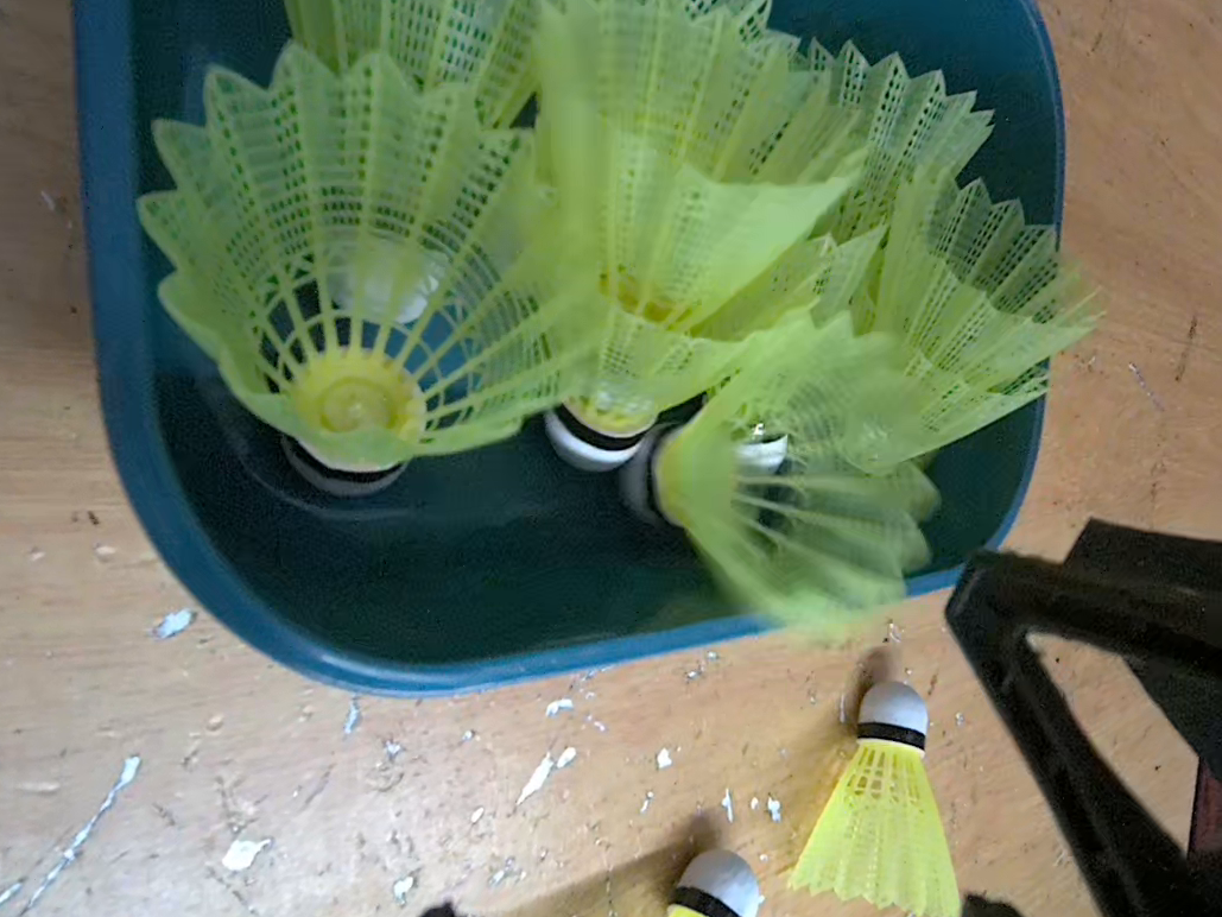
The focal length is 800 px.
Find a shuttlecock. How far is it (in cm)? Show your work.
Position in the image: (875, 854)
Edge pixels: (873, 905), (922, 699)
Size in pixels = sqrt((922 - 873)^2 + (905 - 699)^2) = 212 px
Real size: about 7.4 cm
Distance = focal length * real size / size in pixels = 800 * 7.4 / 212 = 27.9 cm
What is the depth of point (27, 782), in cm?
15.5
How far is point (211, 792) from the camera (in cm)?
17.7
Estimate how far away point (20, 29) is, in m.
0.142
